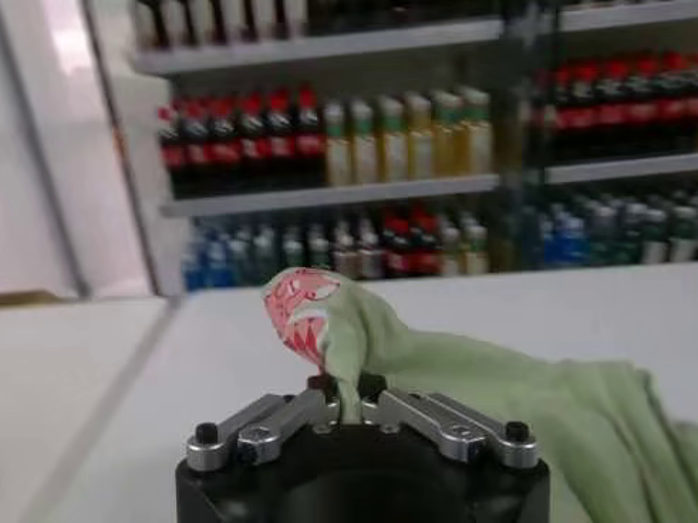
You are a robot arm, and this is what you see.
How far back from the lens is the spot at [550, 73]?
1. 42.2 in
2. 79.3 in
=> 1.
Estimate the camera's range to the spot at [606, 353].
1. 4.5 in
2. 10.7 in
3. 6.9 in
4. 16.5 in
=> 4.
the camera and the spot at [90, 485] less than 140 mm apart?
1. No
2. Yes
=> 1.
